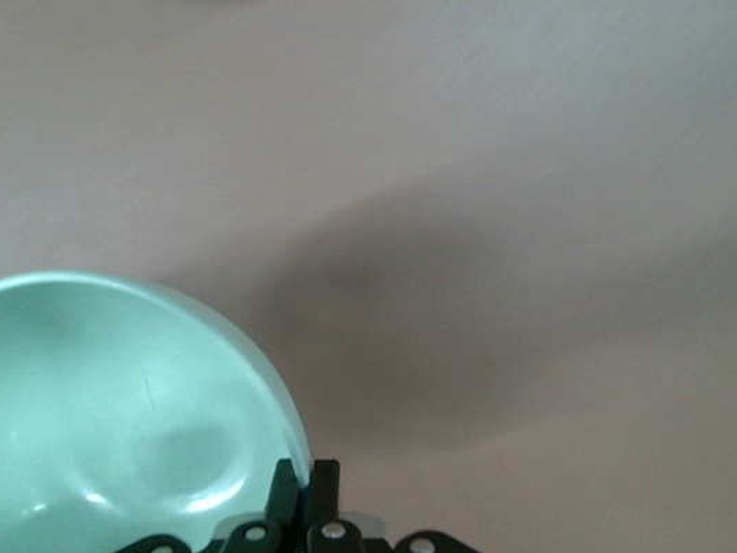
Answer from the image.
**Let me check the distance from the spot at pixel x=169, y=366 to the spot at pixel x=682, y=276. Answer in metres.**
0.228 m

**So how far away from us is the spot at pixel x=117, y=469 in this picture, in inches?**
7.6 in

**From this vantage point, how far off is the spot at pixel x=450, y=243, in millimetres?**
257 mm

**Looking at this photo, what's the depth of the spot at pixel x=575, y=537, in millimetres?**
285 mm

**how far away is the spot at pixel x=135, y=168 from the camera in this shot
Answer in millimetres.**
260 mm

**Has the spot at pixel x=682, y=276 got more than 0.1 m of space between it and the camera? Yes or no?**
yes

